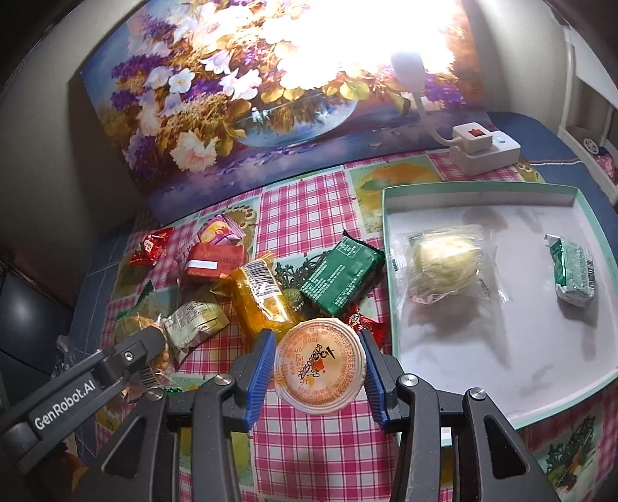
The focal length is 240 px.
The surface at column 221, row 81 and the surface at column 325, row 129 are 6in apart.
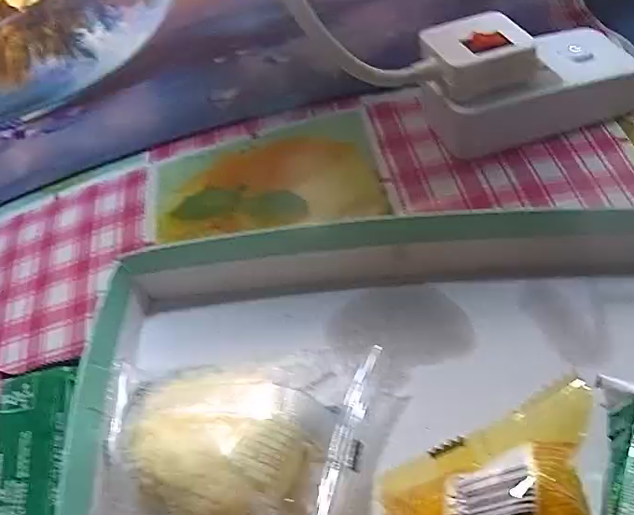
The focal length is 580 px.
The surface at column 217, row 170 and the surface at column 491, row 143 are 6in apart.
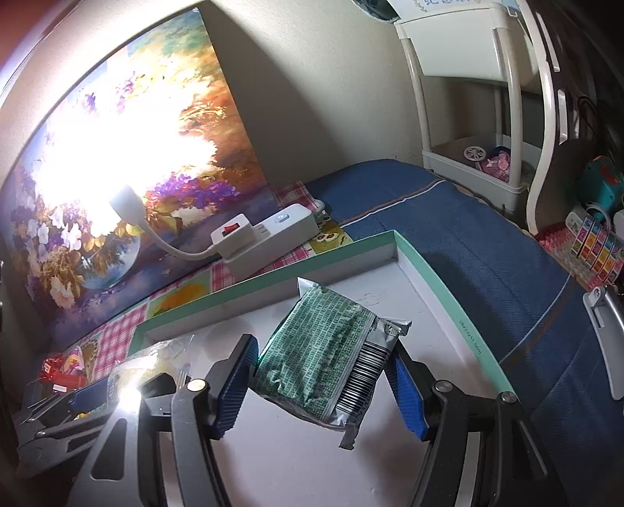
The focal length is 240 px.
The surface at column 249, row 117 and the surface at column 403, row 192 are 11in apart.
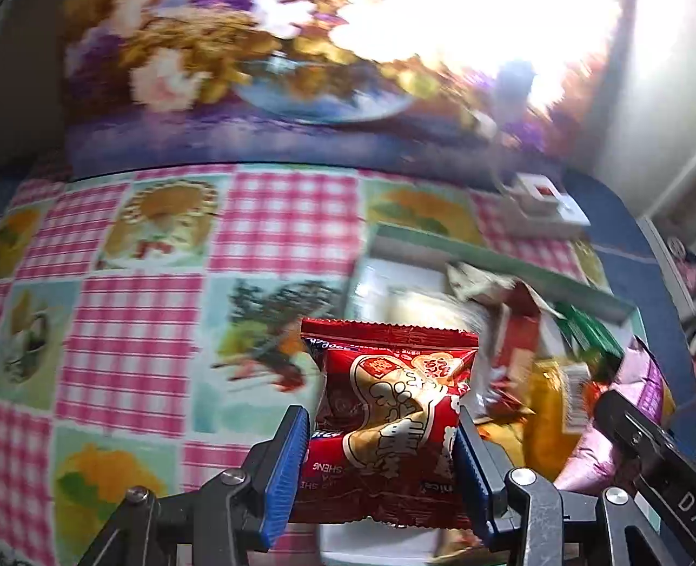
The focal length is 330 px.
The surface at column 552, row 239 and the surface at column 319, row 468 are 14in apart.
